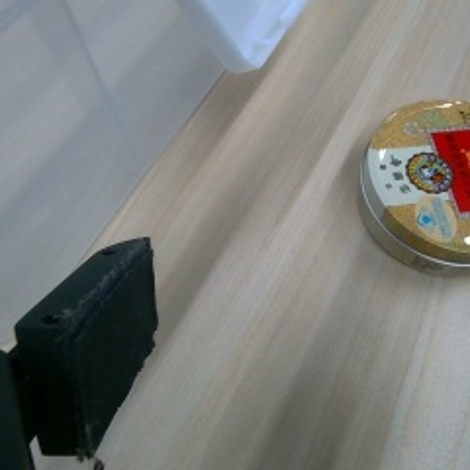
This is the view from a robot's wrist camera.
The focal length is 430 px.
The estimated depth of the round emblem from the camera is 6.2 inches.
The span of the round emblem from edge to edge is 0.6 inches.
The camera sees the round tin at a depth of 6.2 inches.
